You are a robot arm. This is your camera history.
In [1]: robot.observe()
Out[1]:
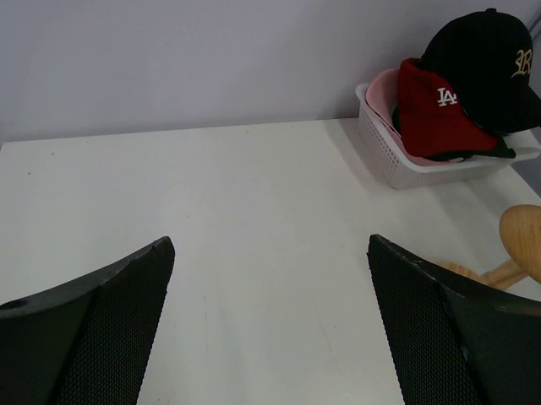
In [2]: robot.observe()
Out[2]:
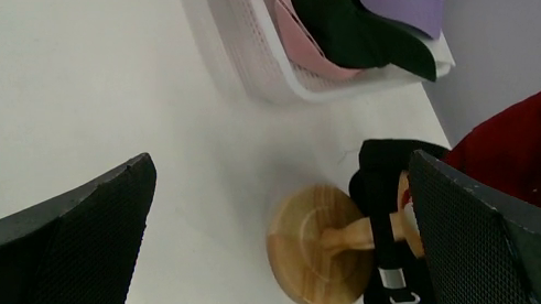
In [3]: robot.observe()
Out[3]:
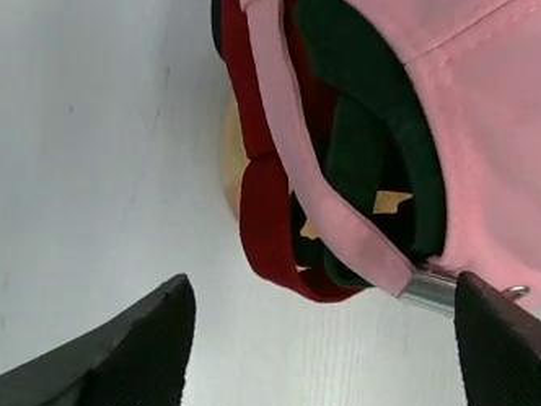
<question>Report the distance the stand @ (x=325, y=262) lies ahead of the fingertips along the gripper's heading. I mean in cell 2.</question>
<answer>about 4.1 inches</answer>
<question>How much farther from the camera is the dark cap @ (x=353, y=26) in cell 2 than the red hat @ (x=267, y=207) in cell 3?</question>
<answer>14.2 inches</answer>
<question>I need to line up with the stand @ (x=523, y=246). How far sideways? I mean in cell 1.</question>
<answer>11.3 inches right</answer>
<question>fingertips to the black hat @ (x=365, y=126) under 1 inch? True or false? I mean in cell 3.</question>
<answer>false</answer>
